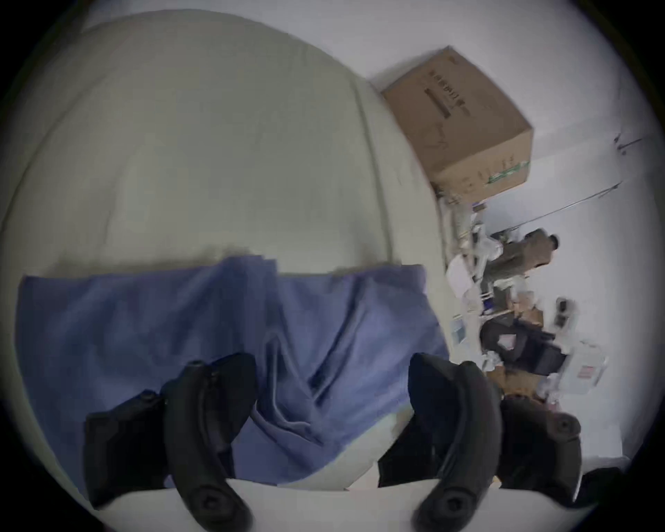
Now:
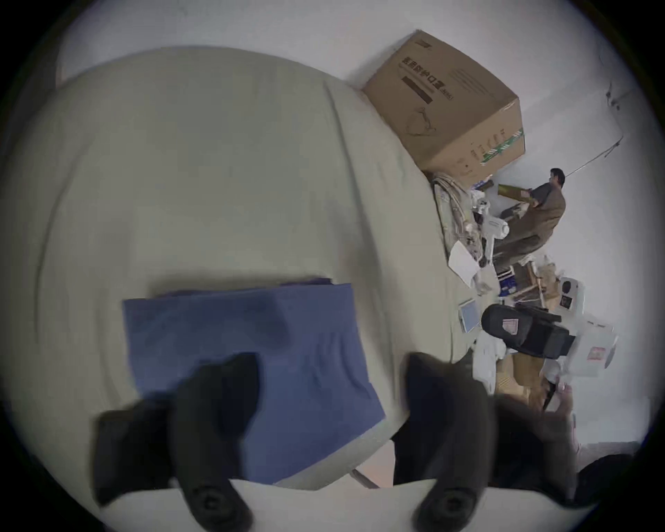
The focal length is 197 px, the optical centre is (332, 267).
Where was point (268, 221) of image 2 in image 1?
[297, 196]
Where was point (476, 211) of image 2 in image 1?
[472, 230]
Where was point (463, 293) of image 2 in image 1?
[456, 307]
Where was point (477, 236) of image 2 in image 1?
[470, 254]
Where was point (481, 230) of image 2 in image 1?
[475, 249]
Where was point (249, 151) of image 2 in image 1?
[280, 117]
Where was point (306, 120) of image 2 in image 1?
[335, 106]
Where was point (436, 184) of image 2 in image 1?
[441, 197]
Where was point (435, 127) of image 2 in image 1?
[448, 143]
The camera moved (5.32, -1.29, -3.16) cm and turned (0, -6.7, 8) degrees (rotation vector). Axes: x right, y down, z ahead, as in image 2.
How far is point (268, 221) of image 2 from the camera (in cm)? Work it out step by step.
Match in image 1: (297, 196)
Lens distortion: small
Without the rotation = (297, 196) rotated by (0, 6.7, -8) degrees = (311, 201)
Parallax in x = 311 - 268 = 43 px
Pixels from centre = 311 - 332 = -21 px
Depth = (focal length × move right - pixels from centre × move ahead) / parallax = (197 × 5.32 - (-21) × (-3.16)) / 43 = (1048.04 - 66.36) / 43 = 981.68 / 43 = 22.8 cm
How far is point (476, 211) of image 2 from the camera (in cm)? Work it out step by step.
Match in image 1: (472, 230)
Lens distortion: too large to triangulate
Estimated depth ≈ 61.8 cm
